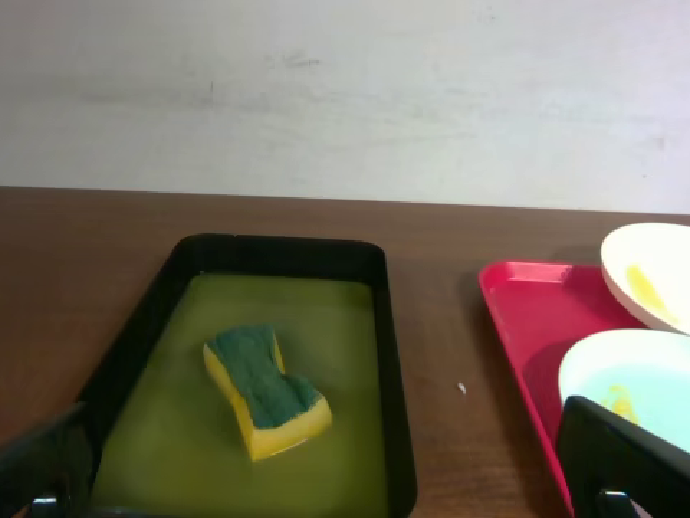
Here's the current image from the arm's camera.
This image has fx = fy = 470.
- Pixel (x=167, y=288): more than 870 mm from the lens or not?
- No.
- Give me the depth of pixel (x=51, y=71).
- 538 mm.
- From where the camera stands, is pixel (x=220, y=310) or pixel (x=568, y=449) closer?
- Pixel (x=568, y=449).
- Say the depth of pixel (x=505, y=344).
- 360 mm.
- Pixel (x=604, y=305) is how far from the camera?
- 439 mm.
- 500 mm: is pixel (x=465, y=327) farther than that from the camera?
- No.
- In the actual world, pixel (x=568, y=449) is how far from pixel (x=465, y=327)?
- 316 mm.
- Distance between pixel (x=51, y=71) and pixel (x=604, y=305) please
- 654 mm.
